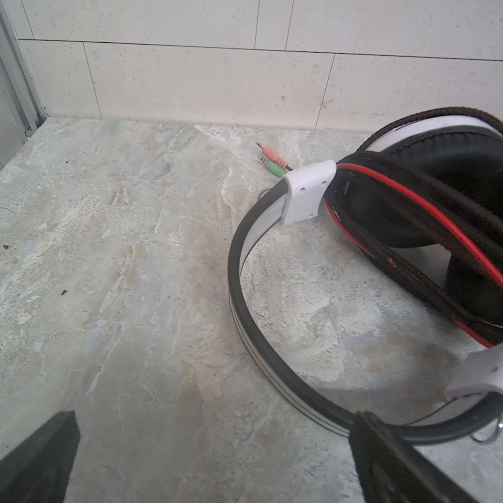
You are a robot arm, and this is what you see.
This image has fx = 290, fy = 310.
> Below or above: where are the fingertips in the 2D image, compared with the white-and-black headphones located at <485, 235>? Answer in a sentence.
The fingertips appear below the white-and-black headphones located at <485, 235> in the 2D image.
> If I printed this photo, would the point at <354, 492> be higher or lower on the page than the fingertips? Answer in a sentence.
The point at <354, 492> is lower in the photo.
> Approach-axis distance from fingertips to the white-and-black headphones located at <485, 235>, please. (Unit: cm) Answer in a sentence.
Ignoring sideways offset, the white-and-black headphones located at <485, 235> is ahead of the fingertips along the tool axis by 7.7 cm.
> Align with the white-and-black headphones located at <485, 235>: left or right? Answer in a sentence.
Relative to the end effector, the white-and-black headphones located at <485, 235> falls on the right.
